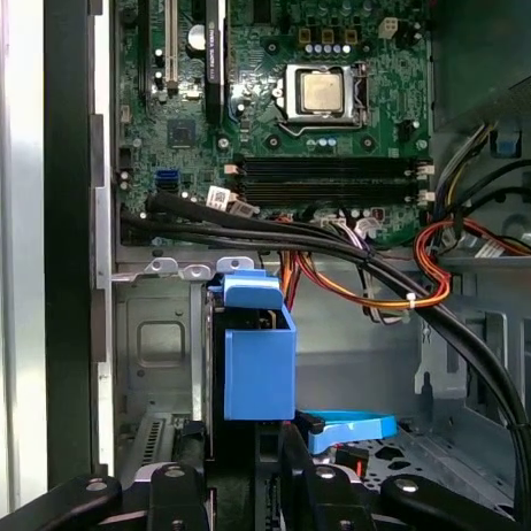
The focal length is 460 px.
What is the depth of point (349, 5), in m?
0.354
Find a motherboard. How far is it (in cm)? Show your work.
Pixel: (275, 94)
Opposite edges: (118, 111), (428, 111)
Span in pixels = 428 - 118 = 310 px
Actual span: about 24.5 cm
Distance = focal length * actual span / span in pixels = 460 * 24.5 / 310 = 36.4 cm
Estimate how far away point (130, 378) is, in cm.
36.0
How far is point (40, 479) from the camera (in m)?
0.362
